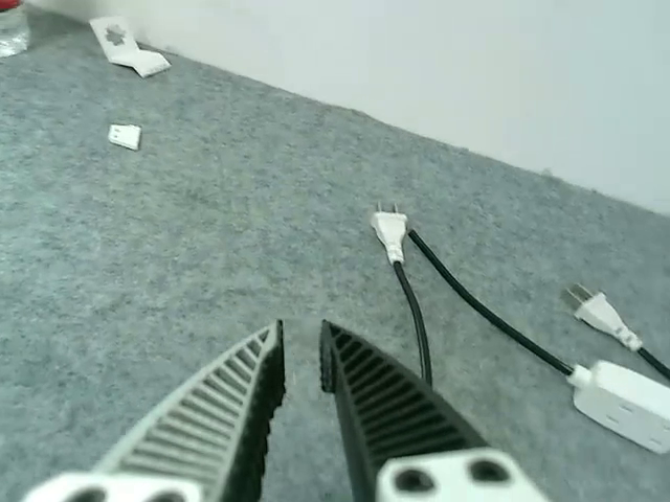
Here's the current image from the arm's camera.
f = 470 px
[request] Along the viewing direction, how far away is the surface at <339, 182>? (Unit: centimeters)
[reply] 37.0 cm
[request] Seen from the camera, which is farther off, the surface at <71, 243> or the surface at <431, 53>?
[reply] the surface at <431, 53>
[request] depth of the surface at <527, 454>
(Unit: centimeters)
[reply] 23.5 cm
[request] I want to know how far the surface at <316, 202> is from the camera. (Unit: centimeters)
[reply] 34.5 cm
